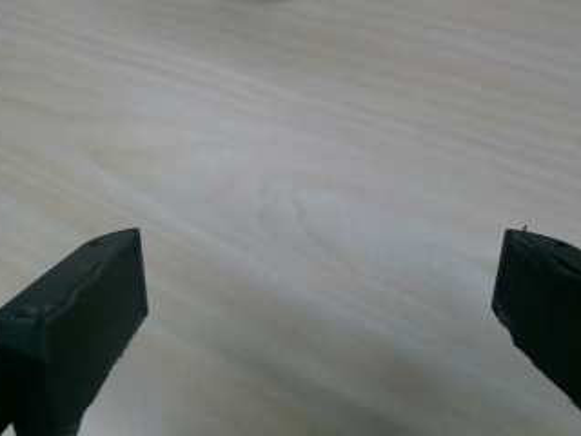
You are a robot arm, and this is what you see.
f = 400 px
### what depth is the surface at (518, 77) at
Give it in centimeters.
17.9 centimeters

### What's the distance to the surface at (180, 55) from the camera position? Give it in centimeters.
19.0 centimeters

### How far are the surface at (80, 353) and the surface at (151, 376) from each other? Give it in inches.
2.5 inches

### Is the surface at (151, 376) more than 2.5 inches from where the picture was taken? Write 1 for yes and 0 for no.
1

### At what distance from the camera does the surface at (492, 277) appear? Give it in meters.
0.137 meters

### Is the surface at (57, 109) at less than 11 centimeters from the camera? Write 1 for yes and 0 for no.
0

